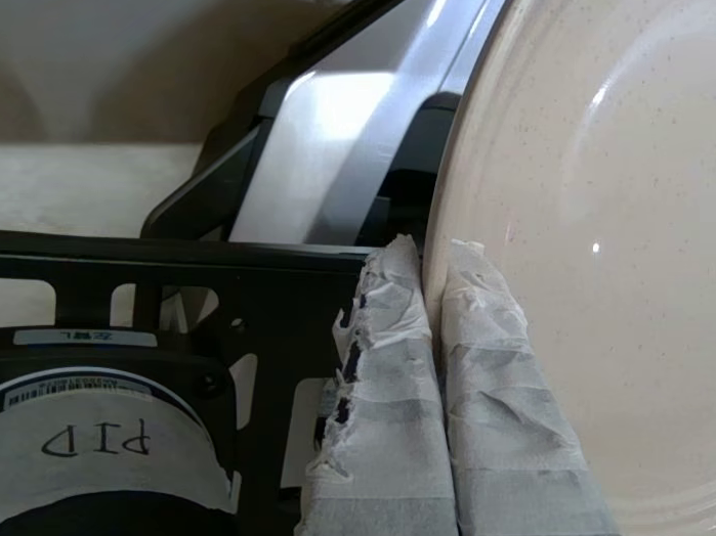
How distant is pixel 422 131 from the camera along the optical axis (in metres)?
0.465

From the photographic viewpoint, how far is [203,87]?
651 millimetres

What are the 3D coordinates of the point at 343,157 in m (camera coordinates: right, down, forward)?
(-0.010, -0.074, 0.451)

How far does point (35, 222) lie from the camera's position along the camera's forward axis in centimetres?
63.6

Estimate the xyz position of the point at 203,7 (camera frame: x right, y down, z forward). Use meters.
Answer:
(-0.142, -0.239, 0.628)

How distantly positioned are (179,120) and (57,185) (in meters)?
0.129

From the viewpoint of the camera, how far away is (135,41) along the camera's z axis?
61.7 centimetres

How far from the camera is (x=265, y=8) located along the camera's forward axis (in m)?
0.648

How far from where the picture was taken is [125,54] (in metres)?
0.618

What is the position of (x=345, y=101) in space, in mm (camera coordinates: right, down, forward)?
(-8, -108, 442)

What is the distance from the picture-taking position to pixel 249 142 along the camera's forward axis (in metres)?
0.450

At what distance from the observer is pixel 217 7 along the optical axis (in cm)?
63.2

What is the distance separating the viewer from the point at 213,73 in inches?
25.57
